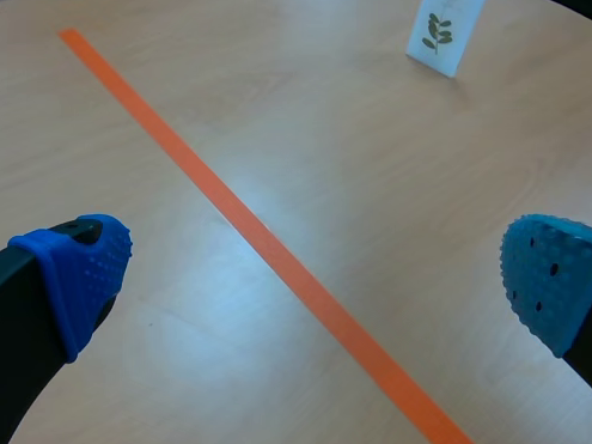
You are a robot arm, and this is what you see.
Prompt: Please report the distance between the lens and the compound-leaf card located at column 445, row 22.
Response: 49.2 centimetres

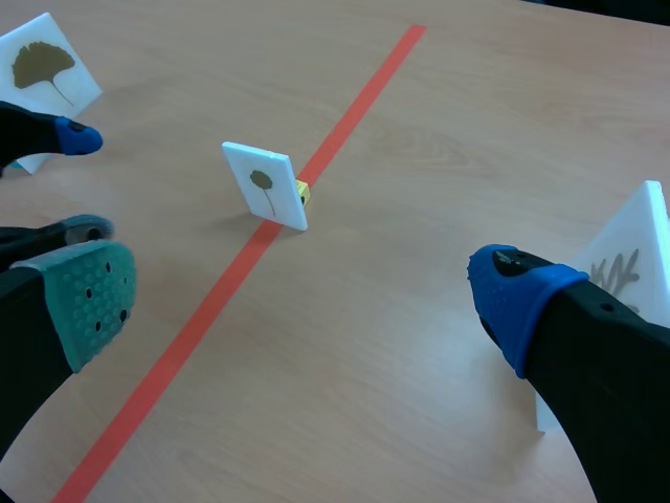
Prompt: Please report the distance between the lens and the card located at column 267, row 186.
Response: 33.0 centimetres

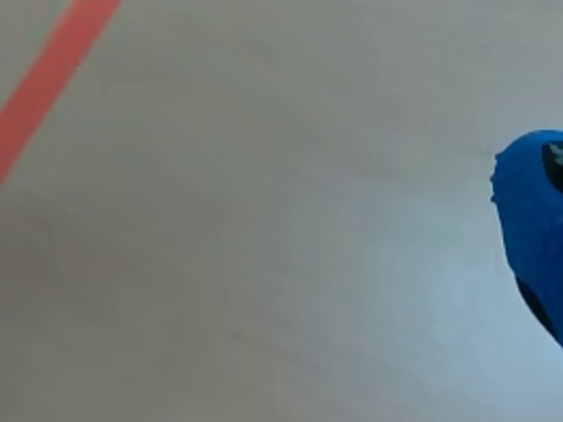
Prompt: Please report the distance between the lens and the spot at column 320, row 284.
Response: 32.7 centimetres

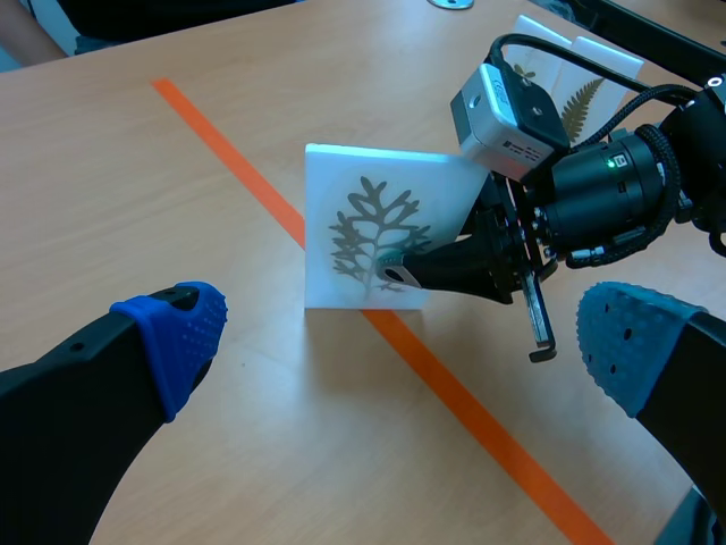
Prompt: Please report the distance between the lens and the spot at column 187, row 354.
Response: 9.7 centimetres

